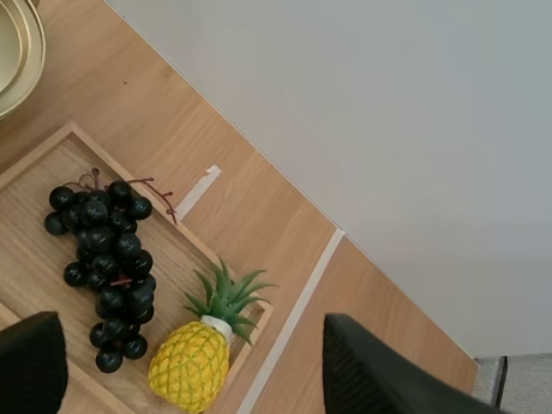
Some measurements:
Prompt: Range to the spot at pixel [379, 270]?
Response: Roughly 58.6 centimetres from the viewpoint.

Prompt: The grapes at [106, 261] vs the spot at pixel [429, 310]: is the first one nearer the camera? Yes or no?
Response: yes

Prompt: If I'm looking through this camera, how far away is the spot at pixel [120, 11]?
Response: The camera is 49.1 centimetres from the spot at pixel [120, 11].

Prompt: Which is farther from the spot the photo was taken from, the spot at pixel [479, 181] or the spot at pixel [534, 46]?
Response: It would be the spot at pixel [479, 181].

Prompt: Depth to the spot at pixel [121, 37], please.
Response: It's about 48.8 centimetres away.

Prompt: Camera distance of the spot at pixel [175, 330]?
Response: Somewhere near 38.0 centimetres.

